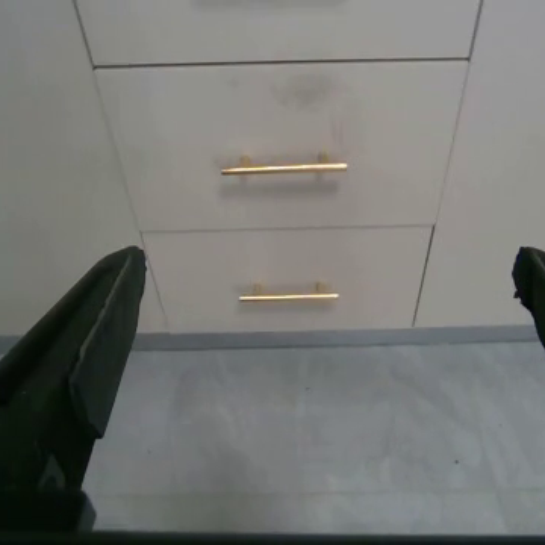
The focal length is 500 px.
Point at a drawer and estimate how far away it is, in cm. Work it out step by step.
Position in the image: (361, 262)
Edges: (157, 283), (419, 277)
Size in the image = √((419 − 157)² + (283 − 277)²) = 262 px
True size ≈ 35.8 cm
Depth = focal length × true size / size in the image = 500 × 35.8 / 262 = 68.3 cm
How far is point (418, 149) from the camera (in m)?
0.551
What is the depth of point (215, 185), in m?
0.575
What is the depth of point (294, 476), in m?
0.691
